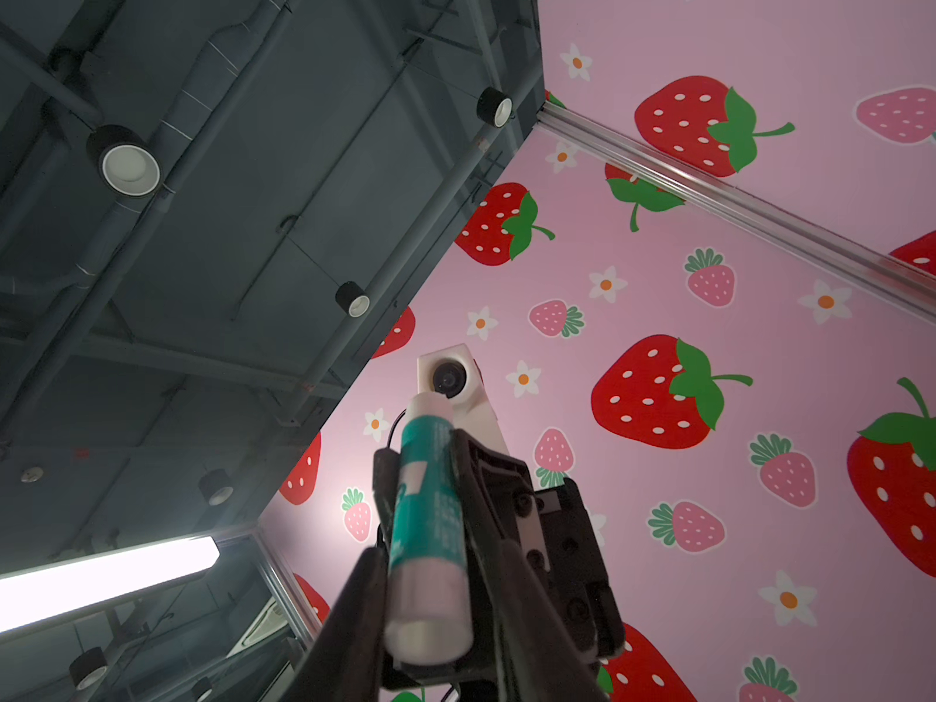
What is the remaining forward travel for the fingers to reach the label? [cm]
0.7 centimetres
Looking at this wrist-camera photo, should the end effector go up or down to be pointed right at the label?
up
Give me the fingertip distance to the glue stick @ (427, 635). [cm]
1.7 centimetres
